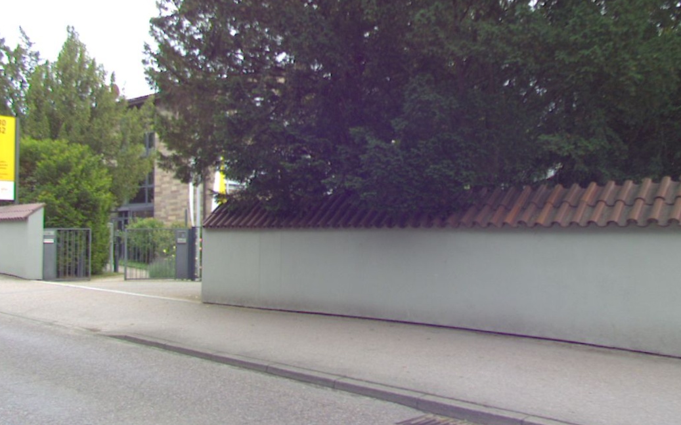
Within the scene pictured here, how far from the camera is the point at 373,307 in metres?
10.1

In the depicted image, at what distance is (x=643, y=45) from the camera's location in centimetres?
734

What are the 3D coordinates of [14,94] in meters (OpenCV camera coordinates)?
(-13.08, -4.63, 26.68)

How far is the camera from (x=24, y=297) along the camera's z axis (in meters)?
15.4

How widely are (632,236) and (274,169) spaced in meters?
5.68

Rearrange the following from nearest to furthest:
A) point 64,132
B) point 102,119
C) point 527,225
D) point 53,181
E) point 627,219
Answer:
point 627,219, point 527,225, point 53,181, point 64,132, point 102,119

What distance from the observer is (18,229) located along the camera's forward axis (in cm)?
1943

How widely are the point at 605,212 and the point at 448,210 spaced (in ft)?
7.24

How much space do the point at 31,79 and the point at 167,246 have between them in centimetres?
924

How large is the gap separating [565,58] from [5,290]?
14846 mm

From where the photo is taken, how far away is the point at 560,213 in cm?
819

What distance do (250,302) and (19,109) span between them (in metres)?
18.4

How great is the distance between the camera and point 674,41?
23.9ft

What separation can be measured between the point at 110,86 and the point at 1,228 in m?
7.99

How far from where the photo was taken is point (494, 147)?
27.7 feet

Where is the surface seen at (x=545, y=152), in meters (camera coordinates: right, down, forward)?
(2.46, -0.70, 7.76)

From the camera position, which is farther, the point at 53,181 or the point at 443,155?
the point at 53,181

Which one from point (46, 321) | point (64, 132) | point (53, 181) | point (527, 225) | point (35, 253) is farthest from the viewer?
point (64, 132)

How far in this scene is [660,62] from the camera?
7.66m

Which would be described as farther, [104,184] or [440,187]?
[104,184]

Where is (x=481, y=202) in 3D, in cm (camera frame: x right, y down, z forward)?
(198, -13, 913)

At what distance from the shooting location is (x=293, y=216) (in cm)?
1152

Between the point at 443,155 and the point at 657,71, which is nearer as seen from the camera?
the point at 657,71
